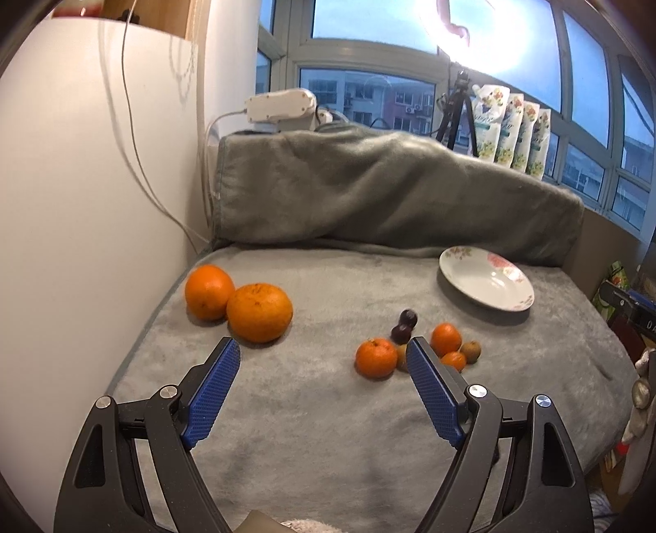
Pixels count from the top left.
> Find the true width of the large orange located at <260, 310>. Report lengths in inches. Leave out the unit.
2.8
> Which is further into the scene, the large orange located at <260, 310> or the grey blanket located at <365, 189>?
grey blanket
